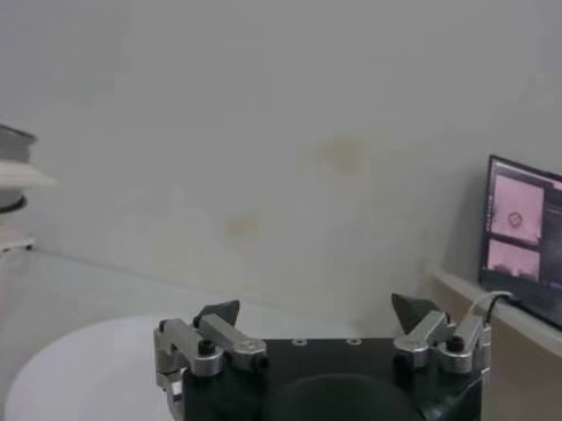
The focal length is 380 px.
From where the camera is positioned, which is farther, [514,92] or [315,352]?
[514,92]

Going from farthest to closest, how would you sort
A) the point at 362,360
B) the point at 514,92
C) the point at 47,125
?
the point at 514,92
the point at 47,125
the point at 362,360

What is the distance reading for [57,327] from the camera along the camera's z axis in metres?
0.475

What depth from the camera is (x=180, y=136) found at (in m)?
0.711

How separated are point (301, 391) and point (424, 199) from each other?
27.29 inches

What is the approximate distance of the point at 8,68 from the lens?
0.682m

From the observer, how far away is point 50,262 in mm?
666

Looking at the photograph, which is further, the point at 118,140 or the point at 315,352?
the point at 118,140

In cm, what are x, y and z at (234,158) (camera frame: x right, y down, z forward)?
(-8.7, -9.8, 71.9)

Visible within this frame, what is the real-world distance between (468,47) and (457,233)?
0.379m

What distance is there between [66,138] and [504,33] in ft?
2.860

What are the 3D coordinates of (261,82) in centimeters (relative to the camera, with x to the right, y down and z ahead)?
(-3.5, -23.9, 71.5)

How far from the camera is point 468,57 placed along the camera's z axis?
0.744m

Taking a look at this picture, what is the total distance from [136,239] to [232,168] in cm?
22.1

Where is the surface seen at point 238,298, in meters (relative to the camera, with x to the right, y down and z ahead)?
(-0.081, 0.169, 0.732)

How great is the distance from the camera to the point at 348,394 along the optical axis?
0.414ft

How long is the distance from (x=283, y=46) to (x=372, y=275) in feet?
1.566

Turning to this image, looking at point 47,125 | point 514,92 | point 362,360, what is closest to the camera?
point 362,360

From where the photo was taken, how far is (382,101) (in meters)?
0.736

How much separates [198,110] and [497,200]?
59.3 cm

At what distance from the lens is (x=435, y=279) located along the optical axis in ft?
2.488

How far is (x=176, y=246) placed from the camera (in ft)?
2.358
